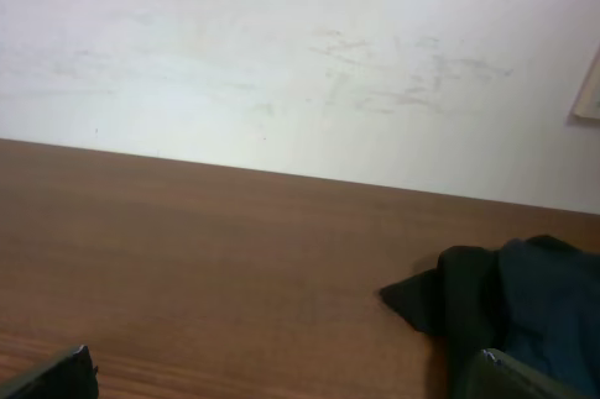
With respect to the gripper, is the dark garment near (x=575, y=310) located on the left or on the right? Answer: right
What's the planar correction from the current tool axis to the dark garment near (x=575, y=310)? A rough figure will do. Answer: right by 22 cm, then down by 12 cm
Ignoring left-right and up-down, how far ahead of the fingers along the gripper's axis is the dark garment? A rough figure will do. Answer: 18 cm
